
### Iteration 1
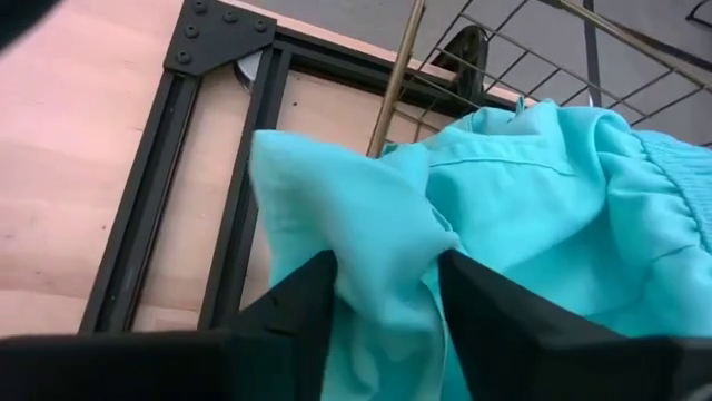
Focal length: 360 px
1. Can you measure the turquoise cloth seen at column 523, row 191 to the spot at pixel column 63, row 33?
~29.6 cm

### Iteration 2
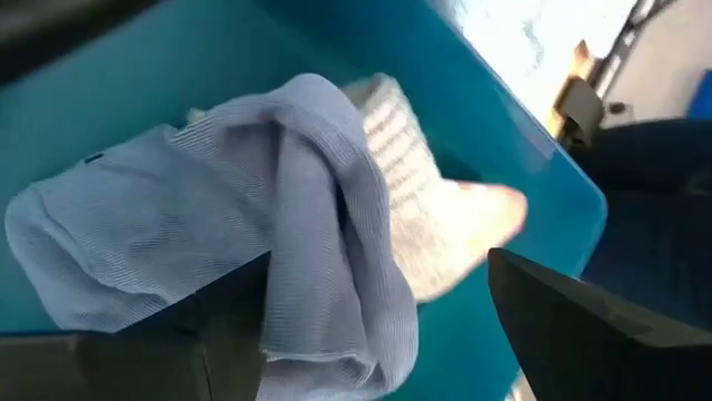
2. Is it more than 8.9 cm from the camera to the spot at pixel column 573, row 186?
yes
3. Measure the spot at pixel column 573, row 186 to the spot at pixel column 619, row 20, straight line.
~14.0 cm
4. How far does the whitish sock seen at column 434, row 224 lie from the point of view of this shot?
~14.6 cm

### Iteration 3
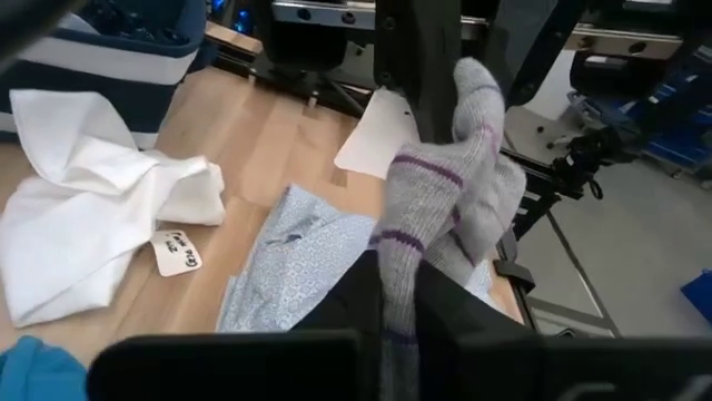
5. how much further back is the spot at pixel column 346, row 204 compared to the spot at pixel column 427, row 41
~33.9 cm
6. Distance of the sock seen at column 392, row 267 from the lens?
~8.7 cm
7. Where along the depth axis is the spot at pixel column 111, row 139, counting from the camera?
~33.7 cm
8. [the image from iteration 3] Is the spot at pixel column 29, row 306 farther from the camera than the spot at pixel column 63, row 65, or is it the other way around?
the spot at pixel column 63, row 65
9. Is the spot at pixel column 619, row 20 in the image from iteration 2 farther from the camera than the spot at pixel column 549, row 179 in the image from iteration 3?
no
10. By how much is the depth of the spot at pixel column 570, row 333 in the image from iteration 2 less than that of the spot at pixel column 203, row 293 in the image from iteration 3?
23.3 cm
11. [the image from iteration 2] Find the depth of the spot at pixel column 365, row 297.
~9.3 cm
